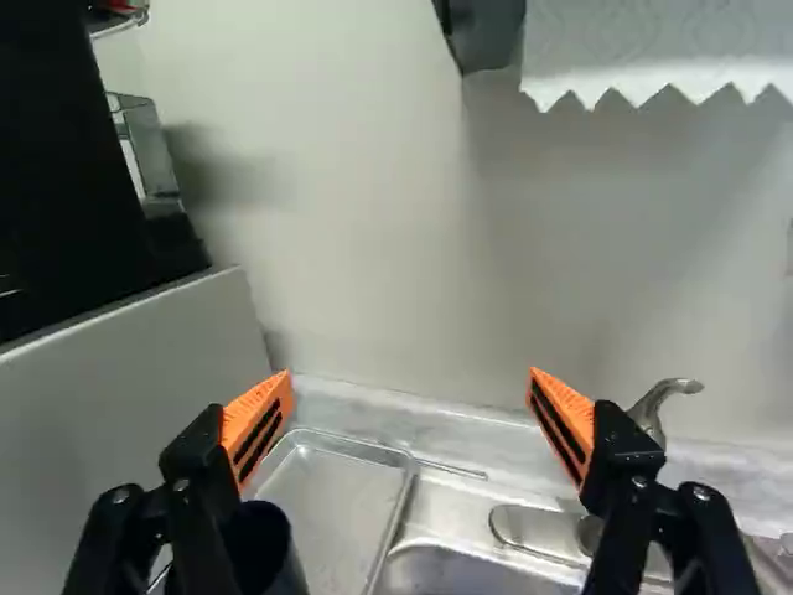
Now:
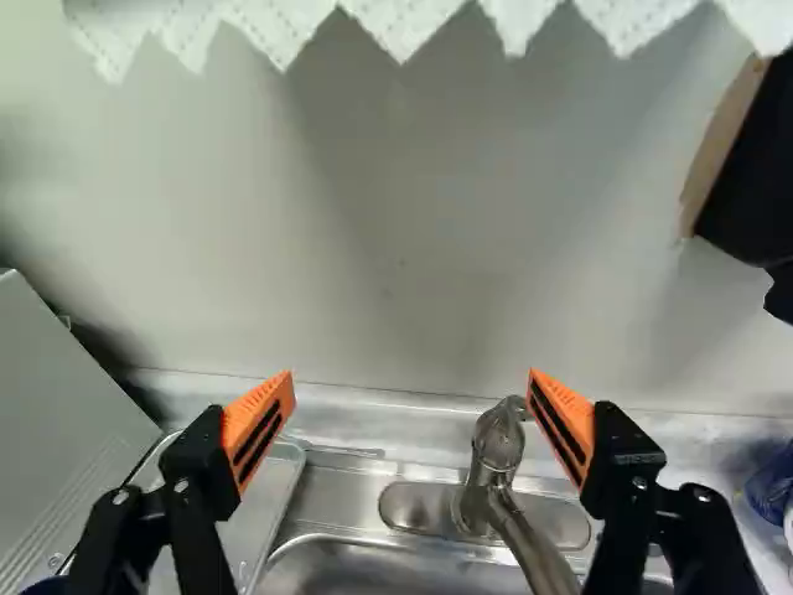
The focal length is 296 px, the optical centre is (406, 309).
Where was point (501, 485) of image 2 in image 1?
hidden
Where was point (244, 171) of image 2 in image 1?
[428, 212]
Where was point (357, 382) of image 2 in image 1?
[468, 399]
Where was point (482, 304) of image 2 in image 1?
[603, 326]
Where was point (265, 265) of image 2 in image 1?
[419, 283]
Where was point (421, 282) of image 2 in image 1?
[550, 302]
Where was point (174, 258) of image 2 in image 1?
[349, 275]
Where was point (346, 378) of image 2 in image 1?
[458, 394]
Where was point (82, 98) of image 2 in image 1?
[330, 161]
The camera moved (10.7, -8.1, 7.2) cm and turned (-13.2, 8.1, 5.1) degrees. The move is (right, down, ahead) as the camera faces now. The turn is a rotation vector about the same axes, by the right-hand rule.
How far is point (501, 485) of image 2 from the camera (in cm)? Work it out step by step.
Match in image 1: hidden, so can't triangulate
Estimated depth ~ 28.4 cm
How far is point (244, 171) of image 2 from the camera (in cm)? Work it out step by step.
Match in image 1: (428, 212)
Lens distortion: small
With the camera's turn undone = (428, 212) rotated by (13.2, -8.1, -5.1) degrees = (373, 129)
Parallax in x = 373 - 244 = 129 px
Pixels from centre = 373 - 406 = -33 px
Depth = (focal length * move right - pixels from centre * move ahead) / parallax = (296 * 10.7 - (-33) * 7.2) / 129 = (3167.2 - (-237.6)) / 129 = 3404.8 / 129 = 26.4 cm
